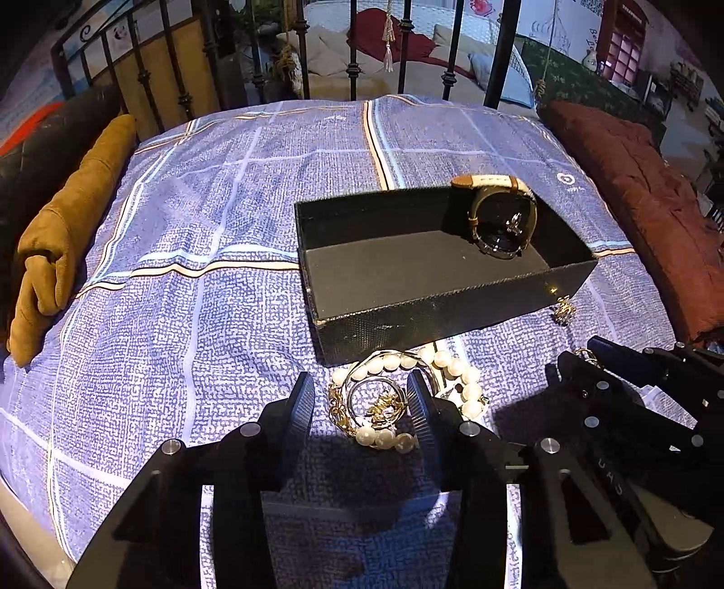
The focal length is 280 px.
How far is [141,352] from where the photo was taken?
0.144m

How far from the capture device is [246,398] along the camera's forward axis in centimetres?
13.3

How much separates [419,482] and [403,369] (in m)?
0.062

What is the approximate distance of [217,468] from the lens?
5.4 cm

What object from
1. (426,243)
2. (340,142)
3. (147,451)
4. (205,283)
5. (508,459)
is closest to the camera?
(508,459)

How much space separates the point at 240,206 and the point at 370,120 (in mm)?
229

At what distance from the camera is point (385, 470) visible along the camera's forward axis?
0.384ft

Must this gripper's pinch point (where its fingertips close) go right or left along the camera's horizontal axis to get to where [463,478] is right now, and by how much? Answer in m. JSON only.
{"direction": "right", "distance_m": 0.027}

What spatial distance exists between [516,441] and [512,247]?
5.82 inches

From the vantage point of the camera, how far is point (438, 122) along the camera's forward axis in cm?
32.7

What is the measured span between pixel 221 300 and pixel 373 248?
0.113m

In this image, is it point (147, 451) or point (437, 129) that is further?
point (437, 129)

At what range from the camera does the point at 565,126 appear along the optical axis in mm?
311

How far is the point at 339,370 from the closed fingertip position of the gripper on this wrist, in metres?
0.018

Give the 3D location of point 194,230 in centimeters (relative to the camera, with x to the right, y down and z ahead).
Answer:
(-13.8, -6.2, 19.4)

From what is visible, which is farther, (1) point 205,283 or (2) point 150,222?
(2) point 150,222

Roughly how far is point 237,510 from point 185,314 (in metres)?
0.154

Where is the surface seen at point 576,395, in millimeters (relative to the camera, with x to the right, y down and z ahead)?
(138, 58, 133)

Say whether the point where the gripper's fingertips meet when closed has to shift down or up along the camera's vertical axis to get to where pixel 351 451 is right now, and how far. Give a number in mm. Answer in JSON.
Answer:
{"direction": "down", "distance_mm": 36}

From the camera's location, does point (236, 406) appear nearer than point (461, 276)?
Yes

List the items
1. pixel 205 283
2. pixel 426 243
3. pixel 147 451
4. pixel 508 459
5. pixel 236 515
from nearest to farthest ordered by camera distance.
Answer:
1. pixel 236 515
2. pixel 508 459
3. pixel 147 451
4. pixel 205 283
5. pixel 426 243

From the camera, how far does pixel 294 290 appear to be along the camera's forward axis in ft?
0.577

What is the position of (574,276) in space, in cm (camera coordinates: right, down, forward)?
(14.6, -2.0, 15.0)

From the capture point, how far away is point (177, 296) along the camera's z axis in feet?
0.546

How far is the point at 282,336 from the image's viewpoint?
0.516 ft

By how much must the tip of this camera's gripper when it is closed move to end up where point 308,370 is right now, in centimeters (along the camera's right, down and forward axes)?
(-2.9, 0.1, 1.5)

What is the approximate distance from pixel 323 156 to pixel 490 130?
0.866 feet
